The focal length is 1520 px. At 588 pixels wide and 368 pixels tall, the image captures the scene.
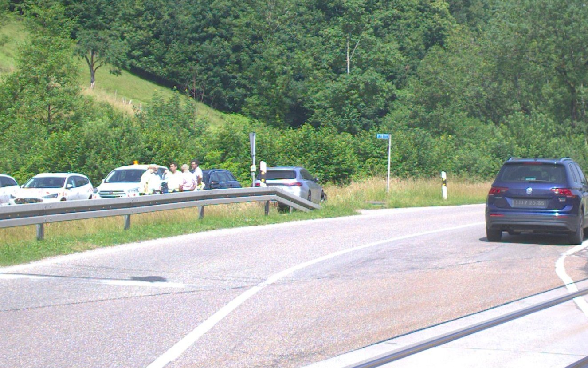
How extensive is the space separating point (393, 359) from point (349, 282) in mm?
6196

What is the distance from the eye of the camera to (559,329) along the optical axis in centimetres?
1295

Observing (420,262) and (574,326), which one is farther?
(420,262)

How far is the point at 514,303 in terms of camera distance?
1531 centimetres

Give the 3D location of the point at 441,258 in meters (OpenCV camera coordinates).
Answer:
(2.13, 1.06, 21.97)

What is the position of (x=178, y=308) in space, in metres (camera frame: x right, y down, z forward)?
(-1.07, 1.14, 14.04)

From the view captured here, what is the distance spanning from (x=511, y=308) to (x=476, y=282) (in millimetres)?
2916

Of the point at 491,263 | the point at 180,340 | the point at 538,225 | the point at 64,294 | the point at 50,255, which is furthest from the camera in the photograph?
the point at 538,225

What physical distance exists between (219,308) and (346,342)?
2.36 m

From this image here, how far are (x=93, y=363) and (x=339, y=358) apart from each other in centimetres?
184

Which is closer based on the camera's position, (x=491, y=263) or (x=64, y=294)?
(x=64, y=294)

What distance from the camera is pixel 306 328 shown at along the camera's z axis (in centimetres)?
1285

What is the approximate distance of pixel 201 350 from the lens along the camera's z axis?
445 inches

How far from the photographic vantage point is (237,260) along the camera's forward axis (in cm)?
2043

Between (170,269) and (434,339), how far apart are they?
6816mm

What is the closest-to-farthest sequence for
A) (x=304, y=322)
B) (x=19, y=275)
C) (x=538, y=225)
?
(x=304, y=322)
(x=19, y=275)
(x=538, y=225)

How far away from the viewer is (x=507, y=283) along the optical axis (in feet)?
58.0

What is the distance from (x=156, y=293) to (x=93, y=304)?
1259 mm

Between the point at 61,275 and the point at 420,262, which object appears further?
the point at 420,262

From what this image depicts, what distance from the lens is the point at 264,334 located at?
491 inches

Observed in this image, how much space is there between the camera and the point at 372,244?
24.7m

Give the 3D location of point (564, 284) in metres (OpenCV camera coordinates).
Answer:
(3.17, 1.16, 17.75)

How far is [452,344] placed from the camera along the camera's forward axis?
39.4 ft
